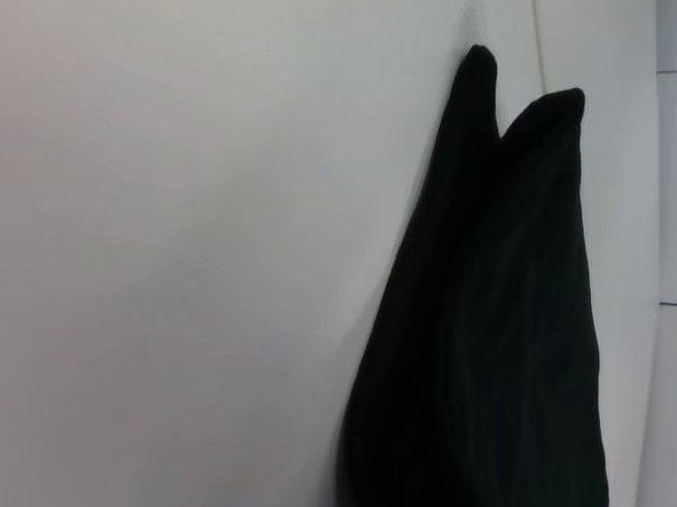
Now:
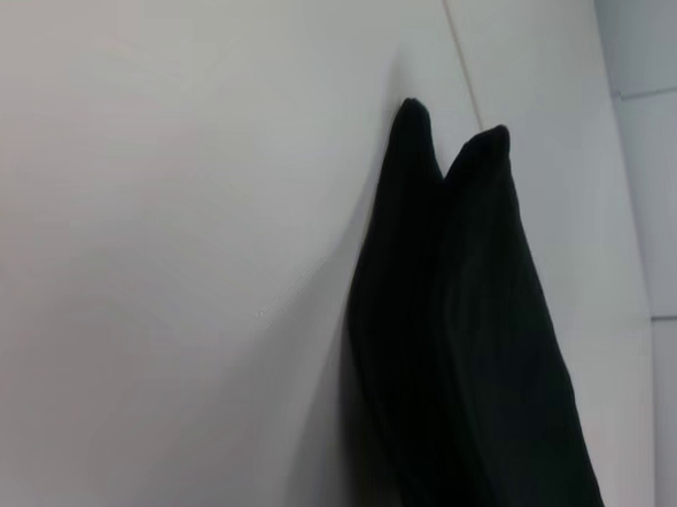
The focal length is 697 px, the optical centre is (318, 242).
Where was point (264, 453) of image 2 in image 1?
[270, 309]
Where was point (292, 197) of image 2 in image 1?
[337, 25]
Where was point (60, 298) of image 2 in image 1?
[39, 22]
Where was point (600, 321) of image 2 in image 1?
[617, 289]
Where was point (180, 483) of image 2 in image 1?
[170, 310]
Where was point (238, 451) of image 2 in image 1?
[241, 296]
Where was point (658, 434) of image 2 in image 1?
[649, 418]
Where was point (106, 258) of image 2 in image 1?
out of view
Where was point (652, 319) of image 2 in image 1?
[660, 304]
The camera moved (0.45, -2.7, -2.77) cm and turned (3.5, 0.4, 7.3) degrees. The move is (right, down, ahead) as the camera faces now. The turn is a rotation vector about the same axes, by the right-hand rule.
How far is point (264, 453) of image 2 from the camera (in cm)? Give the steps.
In image 1: (270, 309)
Lens distortion: small
Corrected for the turn = (270, 309) rotated by (-3.5, -0.4, -7.3) degrees = (276, 358)
Parallax in y = 358 - 453 = -95 px
Pixels from centre = 358 - 242 = 116 px
Depth = (focal length * move down - pixels from centre * move ahead) / parallax = (697 * (-2.7) - 116 * (-2.77)) / (-95) = (-1881.9 - (-321.32)) / (-95) = -1560.58 / (-95) = 16.4 cm
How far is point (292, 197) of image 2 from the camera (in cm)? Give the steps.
In image 1: (337, 25)
Lens distortion: small
Corrected for the turn = (337, 25) rotated by (-3.5, -0.4, -7.3) degrees = (307, 70)
Parallax in y = 70 - 197 = -127 px
Pixels from centre = 70 - 242 = -172 px
Depth = (focal length * move down - pixels from centre * move ahead) / parallax = (697 * (-2.7) - (-172) * (-2.77)) / (-127) = (-1881.9 - 476.44) / (-127) = -2358.34 / (-127) = 18.6 cm
